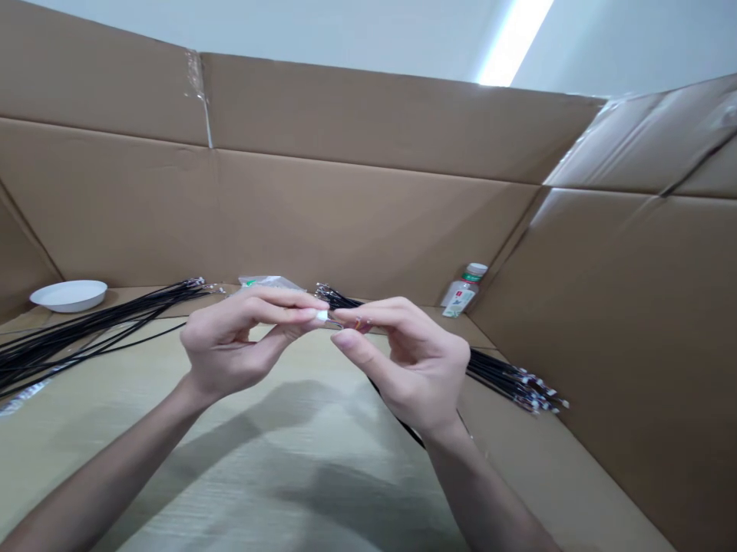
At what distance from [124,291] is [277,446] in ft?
1.979

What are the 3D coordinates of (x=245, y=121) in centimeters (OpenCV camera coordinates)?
(-25.3, -42.6, 47.0)

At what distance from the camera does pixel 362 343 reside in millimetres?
149

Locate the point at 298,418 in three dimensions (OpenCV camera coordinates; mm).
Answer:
(-104, 282, 338)

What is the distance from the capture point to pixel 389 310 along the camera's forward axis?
0.167 metres

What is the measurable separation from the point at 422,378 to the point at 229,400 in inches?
14.03

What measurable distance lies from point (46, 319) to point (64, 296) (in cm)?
7.1

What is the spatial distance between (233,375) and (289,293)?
7.9cm

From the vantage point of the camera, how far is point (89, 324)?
1.262ft

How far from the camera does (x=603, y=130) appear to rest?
53.0 centimetres

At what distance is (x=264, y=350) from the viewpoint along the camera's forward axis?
0.476 feet

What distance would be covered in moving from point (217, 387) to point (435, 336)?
0.503ft

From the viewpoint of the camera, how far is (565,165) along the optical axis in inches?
22.62

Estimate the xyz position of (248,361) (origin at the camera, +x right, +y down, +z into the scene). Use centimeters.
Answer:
(-7.6, 7.3, 14.1)

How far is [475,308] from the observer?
0.748m

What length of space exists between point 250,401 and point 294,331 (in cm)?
31.8

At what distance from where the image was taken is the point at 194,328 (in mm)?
123

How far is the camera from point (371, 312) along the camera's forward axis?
16.2cm
